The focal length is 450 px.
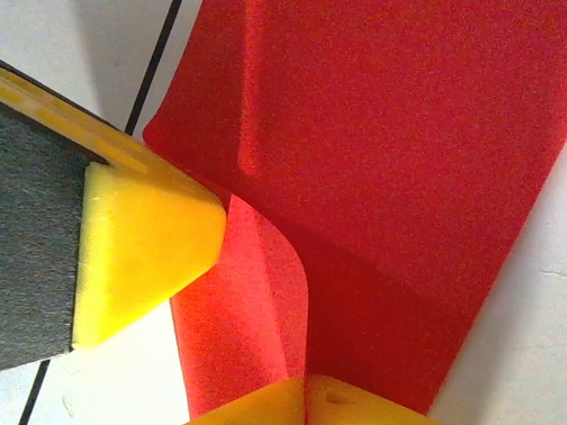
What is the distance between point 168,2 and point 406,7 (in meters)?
0.072

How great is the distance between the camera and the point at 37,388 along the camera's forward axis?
0.141 meters

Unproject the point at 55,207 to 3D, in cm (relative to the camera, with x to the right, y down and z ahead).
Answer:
(-3.6, -0.1, 7.2)

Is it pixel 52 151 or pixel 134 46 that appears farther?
pixel 134 46

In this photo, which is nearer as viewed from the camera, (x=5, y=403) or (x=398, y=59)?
(x=398, y=59)

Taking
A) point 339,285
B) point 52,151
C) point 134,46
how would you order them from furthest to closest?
point 134,46 > point 339,285 > point 52,151

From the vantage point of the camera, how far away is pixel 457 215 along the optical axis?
0.275 ft

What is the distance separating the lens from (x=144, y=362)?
0.391ft

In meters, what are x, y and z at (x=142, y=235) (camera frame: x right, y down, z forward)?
(-0.026, 0.004, 0.082)

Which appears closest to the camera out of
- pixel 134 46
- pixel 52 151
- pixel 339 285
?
pixel 52 151

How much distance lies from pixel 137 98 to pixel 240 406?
0.314 feet

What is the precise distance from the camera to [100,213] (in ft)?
0.243

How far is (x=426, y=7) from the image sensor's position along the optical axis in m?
0.092

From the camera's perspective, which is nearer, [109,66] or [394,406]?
[394,406]

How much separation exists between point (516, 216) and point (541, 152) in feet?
0.040

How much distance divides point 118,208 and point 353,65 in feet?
0.192

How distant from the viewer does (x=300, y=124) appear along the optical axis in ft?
0.340

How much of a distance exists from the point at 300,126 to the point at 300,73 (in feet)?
0.042

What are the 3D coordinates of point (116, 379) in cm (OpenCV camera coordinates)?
(-4.7, 4.7, 12.4)

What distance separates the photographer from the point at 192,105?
0.122 meters

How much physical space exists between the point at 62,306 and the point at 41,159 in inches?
1.01

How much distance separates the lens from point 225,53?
4.65 inches

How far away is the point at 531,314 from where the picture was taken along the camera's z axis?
0.248 feet
